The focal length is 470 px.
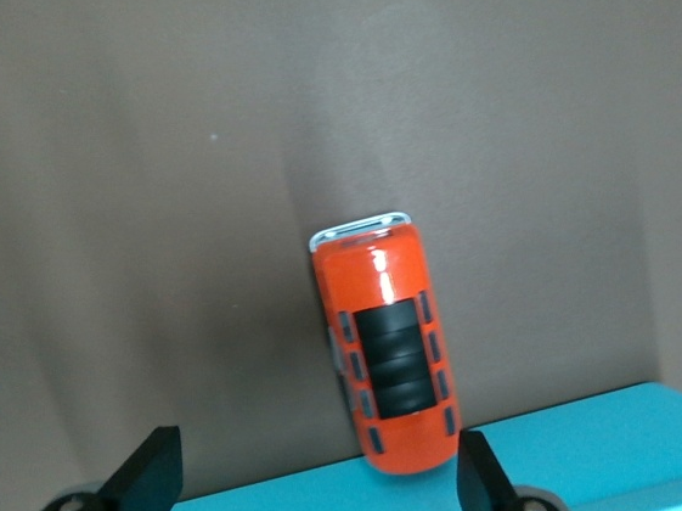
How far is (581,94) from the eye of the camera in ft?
0.797

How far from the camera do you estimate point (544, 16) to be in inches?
9.33

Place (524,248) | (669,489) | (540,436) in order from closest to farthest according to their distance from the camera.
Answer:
(669,489) → (540,436) → (524,248)

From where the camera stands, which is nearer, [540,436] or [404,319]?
[404,319]

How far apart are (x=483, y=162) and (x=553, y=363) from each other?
0.395ft

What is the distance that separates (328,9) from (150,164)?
4.59 inches

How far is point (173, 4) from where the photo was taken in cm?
22.9

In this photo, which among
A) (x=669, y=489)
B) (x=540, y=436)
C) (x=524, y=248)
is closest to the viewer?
(x=669, y=489)

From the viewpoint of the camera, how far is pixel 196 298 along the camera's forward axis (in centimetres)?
24.7

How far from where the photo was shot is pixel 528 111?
0.243 m

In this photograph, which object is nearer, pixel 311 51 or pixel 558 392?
pixel 311 51

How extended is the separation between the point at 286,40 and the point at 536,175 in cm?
14.5

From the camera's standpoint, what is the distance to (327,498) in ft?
0.725

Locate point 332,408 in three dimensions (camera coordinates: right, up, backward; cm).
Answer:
(-0.5, -8.5, -25.8)

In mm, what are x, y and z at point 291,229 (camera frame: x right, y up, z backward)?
(-26, 13, -245)

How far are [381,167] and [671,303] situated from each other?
184mm

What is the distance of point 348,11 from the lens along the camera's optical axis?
23.3 centimetres

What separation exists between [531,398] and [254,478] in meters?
0.164

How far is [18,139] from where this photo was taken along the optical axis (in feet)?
0.766

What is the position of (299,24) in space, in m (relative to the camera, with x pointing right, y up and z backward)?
(-0.020, 0.112, -0.232)

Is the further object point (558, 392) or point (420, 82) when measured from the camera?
point (558, 392)

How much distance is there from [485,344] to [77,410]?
22.5cm

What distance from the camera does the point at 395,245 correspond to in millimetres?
200
